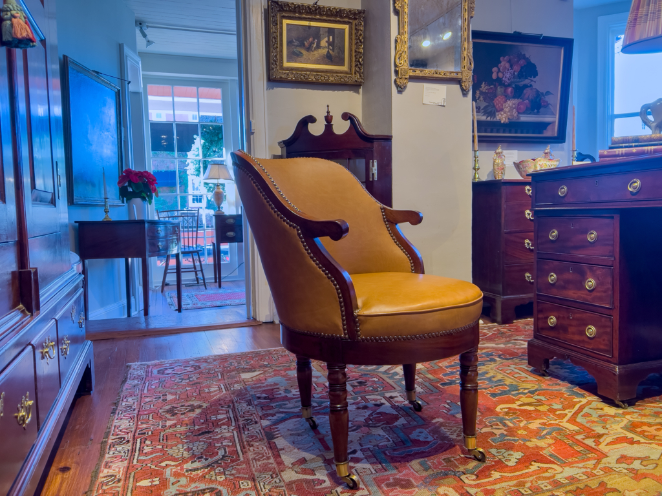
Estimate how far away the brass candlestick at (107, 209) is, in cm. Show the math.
Edge pixels: (107, 197), (107, 220)
Physical size ≈ 19.0 cm
Apparent size = 220 − 197 = 23 px
Focal length ≈ 470 px
Distance = focal length × physical size ÷ apparent size = 470 × 19.0 ÷ 23 = 388.3 cm
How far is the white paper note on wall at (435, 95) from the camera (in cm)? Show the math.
Edge pixels: (423, 95), (446, 95)
Physical size ≈ 16.6 cm
Apparent size = 446 − 423 = 23 px
Distance = focal length × physical size ÷ apparent size = 470 × 16.6 ÷ 23 = 339.2 cm
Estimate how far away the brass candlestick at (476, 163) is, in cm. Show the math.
Edge pixels: (476, 149), (476, 181)
Physical size ≈ 24.9 cm
Apparent size = 181 − 149 = 32 px
Distance = focal length × physical size ÷ apparent size = 470 × 24.9 ÷ 32 = 365.7 cm
